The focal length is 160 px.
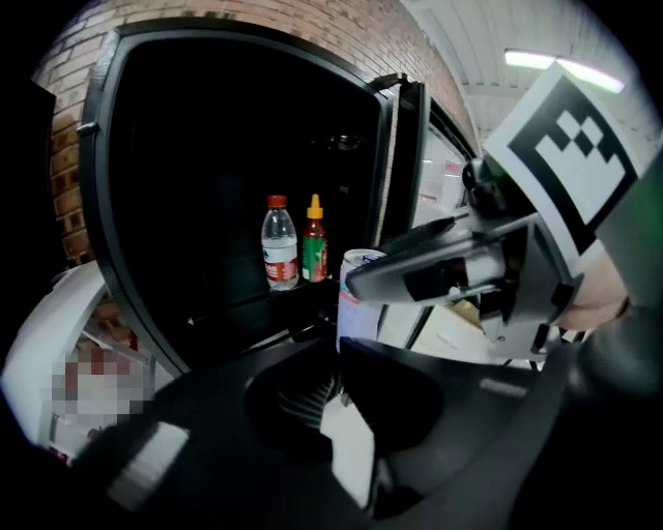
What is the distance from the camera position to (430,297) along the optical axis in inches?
3.37

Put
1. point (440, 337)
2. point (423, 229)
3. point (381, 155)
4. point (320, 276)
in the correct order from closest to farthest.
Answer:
1. point (423, 229)
2. point (381, 155)
3. point (320, 276)
4. point (440, 337)

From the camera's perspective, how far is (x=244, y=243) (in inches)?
16.44

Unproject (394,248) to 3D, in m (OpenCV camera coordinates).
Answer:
(0.061, -0.015, 0.156)

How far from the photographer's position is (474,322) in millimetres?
1022

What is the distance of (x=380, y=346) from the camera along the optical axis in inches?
3.21

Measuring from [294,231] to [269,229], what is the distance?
4.7 cm

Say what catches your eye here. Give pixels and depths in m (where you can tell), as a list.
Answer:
- clear water bottle [280, 244]
- green-labelled sauce bottle [316, 240]: 0.295 m

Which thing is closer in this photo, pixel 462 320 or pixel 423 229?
pixel 423 229

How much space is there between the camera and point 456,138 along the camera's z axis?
0.221 m

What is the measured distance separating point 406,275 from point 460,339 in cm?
133.1

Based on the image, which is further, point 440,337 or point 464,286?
point 440,337

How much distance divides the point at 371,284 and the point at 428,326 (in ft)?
4.042

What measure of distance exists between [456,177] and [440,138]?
16.0 cm

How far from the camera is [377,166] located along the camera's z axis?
0.711 ft

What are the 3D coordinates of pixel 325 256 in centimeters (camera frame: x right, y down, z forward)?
(-1.9, -1.4, 31.8)

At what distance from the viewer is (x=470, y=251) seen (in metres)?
0.063

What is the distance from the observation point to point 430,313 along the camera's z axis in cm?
55.5
